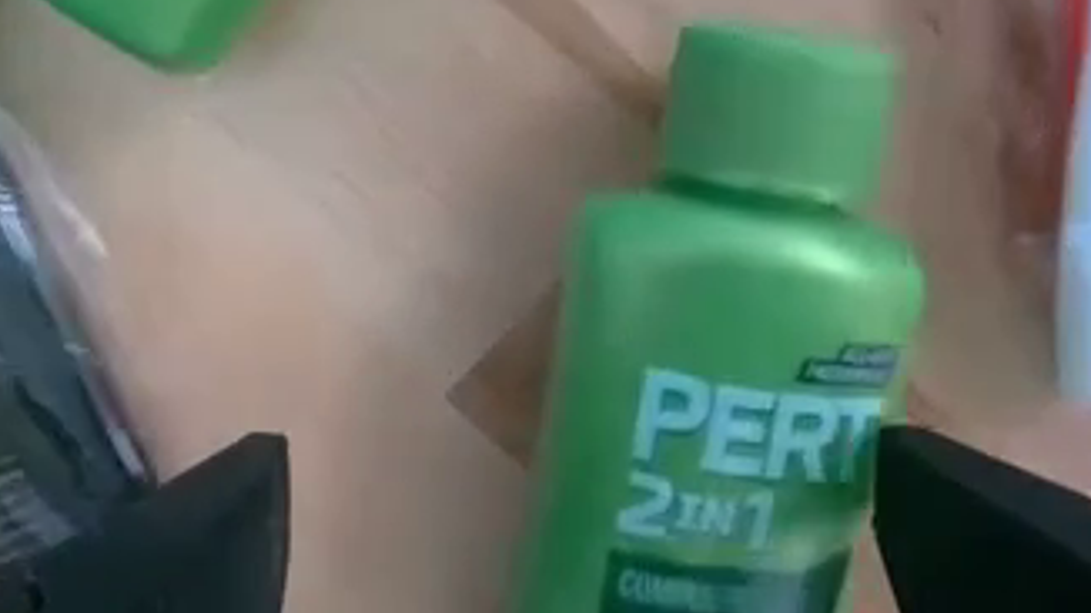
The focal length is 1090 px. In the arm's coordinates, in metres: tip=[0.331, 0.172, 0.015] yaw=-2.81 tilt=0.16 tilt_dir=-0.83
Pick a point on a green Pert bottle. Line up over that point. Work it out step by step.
Green Pert bottle: pixel (741, 309)
Where the gripper would land: (604, 467)
Gap right in the image ≈ 0.013 m
Gap up in the image ≈ 0.016 m
Image right, in the arm's axes = (cos(yaw), sin(yaw)) = (cos(-2.81), sin(-2.81)) = (-0.946, -0.326)
Image up, in the arm's axes = (-sin(yaw), cos(yaw)) = (0.326, -0.946)
Move = gap right × image right + gap up × image up = 0.013 × (-0.946, -0.326) + 0.016 × (0.326, -0.946) = (-0.007, -0.019) m
New position = tip + move = (0.331, 0.172) + (-0.007, -0.019) = (0.324, 0.153) m
Distance to move = √((-0.007)² + (-0.019)²) = 0.02025 m
Lined up before moving (within 0.02 m)? 0.02025 ≥ 0.02, so no
